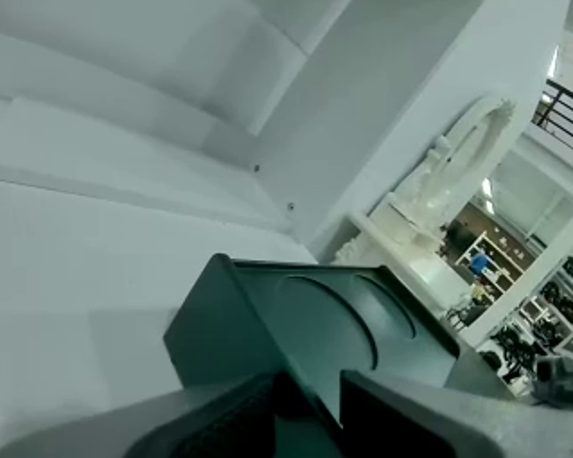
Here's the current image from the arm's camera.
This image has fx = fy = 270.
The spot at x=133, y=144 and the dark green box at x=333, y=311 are 34.4 centimetres apart.
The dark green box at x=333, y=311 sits 17.9 centimetres from the camera.
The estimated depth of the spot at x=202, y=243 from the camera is 28.2 centimetres.
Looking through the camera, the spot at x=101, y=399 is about 11.4 centimetres away.
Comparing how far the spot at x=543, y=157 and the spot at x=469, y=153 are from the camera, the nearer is the spot at x=469, y=153.
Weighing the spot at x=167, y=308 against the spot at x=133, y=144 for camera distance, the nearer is the spot at x=167, y=308.
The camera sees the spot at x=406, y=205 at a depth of 100.5 centimetres.
